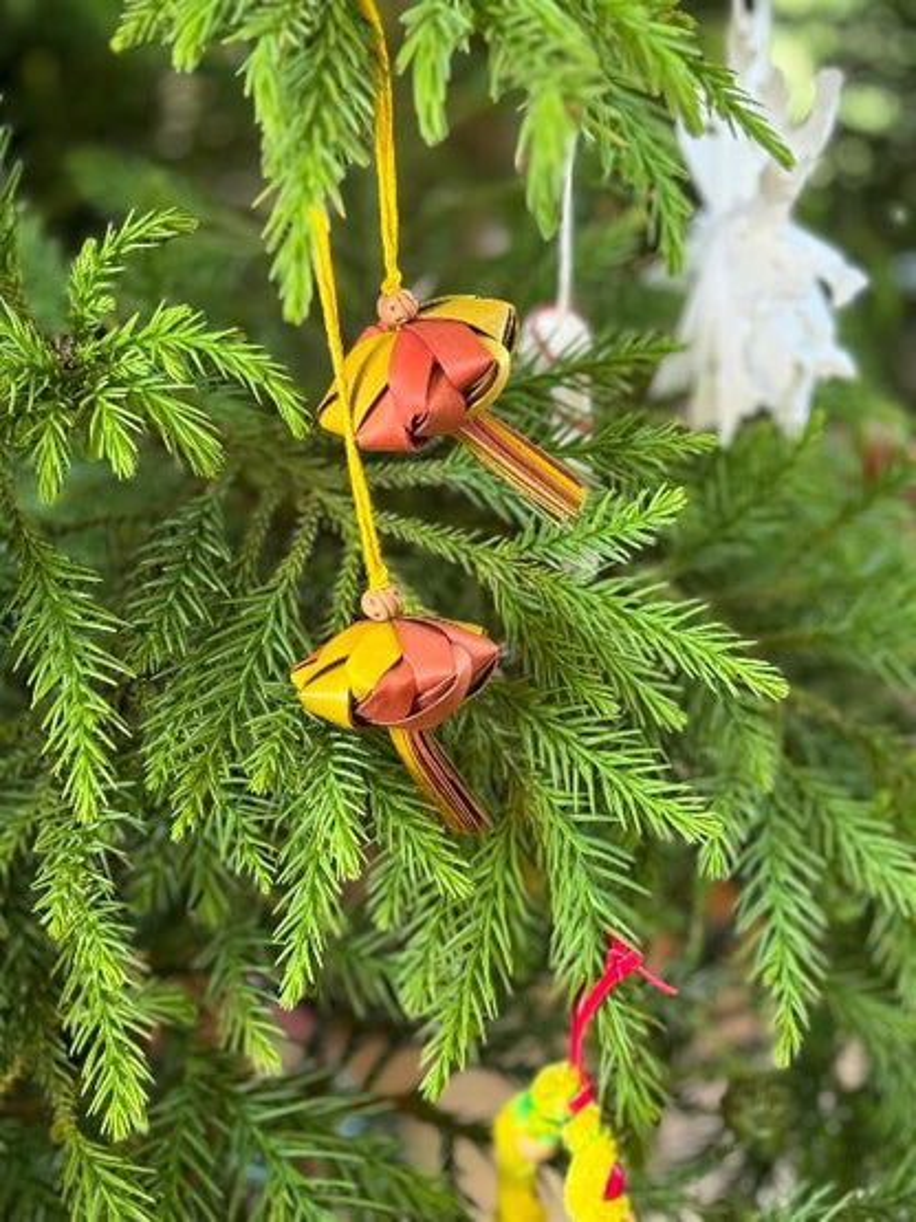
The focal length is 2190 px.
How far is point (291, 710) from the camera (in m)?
0.57
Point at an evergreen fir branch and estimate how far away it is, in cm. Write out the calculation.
Pixel: (93, 969)
Opposite edges: (62, 806), (124, 1137)
Span in pixels = sqrt((124 - 62)**2 + (1137 - 806)**2) = 337 px
Real span ~ 8.8 cm
Distance = focal length * real span / span in pixels = 2190 * 8.8 / 337 = 57.2 cm
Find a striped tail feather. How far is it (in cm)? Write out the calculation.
Pixel: (525, 465)
Opposite edges: (467, 423), (580, 507)
Span in pixels = sqrt((580 - 467)**2 + (507 - 423)**2) = 141 px
Real span ~ 3.7 cm
Distance = focal length * real span / span in pixels = 2190 * 3.7 / 141 = 57.5 cm
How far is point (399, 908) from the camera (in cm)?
60.0
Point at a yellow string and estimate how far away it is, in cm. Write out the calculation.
Pixel: (344, 393)
Opposite edges: (313, 208), (375, 586)
Span in pixels = sqrt((375 - 313)**2 + (586 - 208)**2) = 383 px
Real span ~ 10.0 cm
Distance = focal length * real span / span in pixels = 2190 * 10.0 / 383 = 57.2 cm
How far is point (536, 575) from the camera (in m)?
0.59
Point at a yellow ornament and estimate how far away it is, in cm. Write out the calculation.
Pixel: (566, 1124)
Opposite edges: (540, 1220), (615, 939)
Span in pixels = sqrt((615 - 540)**2 + (1220 - 939)**2) = 291 px
Real span ~ 8.5 cm
Distance = focal length * real span / span in pixels = 2190 * 8.5 / 291 = 64.0 cm
